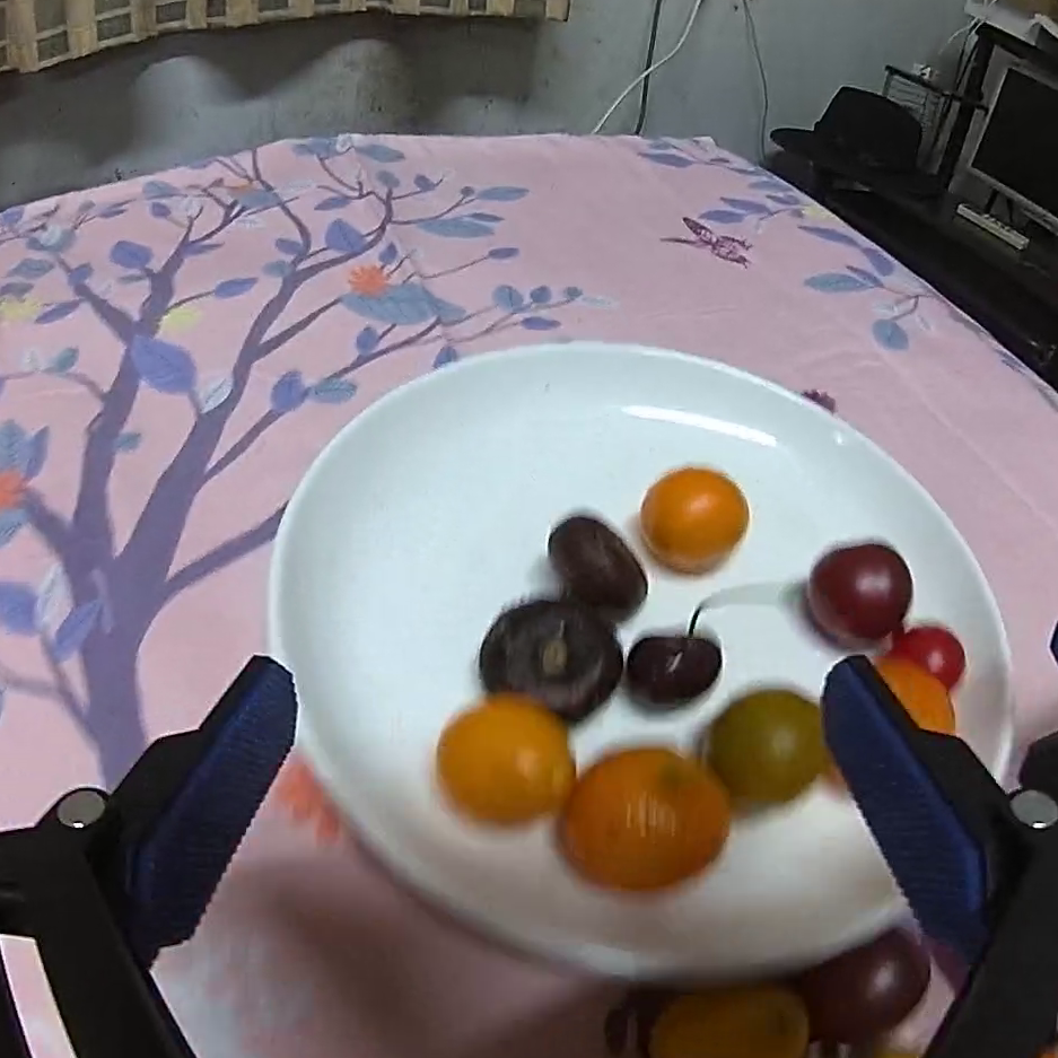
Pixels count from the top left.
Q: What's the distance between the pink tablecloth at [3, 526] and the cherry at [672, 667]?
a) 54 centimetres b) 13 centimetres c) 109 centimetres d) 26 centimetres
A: d)
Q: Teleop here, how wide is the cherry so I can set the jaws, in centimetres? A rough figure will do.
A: 3 centimetres.
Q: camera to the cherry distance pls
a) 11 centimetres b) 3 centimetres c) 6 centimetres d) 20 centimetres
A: d)
